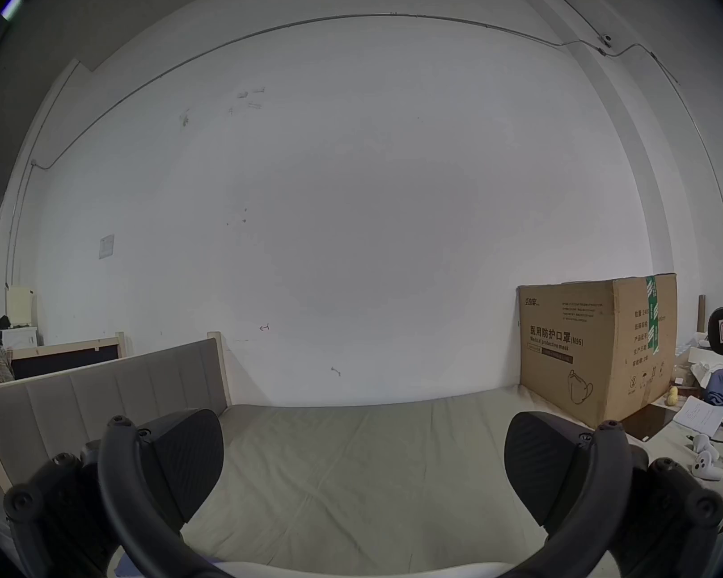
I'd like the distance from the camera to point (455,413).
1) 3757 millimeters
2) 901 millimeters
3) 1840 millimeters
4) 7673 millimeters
2
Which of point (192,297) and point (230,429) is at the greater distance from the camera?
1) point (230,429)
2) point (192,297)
2
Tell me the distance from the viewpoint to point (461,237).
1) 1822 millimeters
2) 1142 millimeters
2
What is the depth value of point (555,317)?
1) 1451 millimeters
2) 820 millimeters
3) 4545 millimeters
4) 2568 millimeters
2
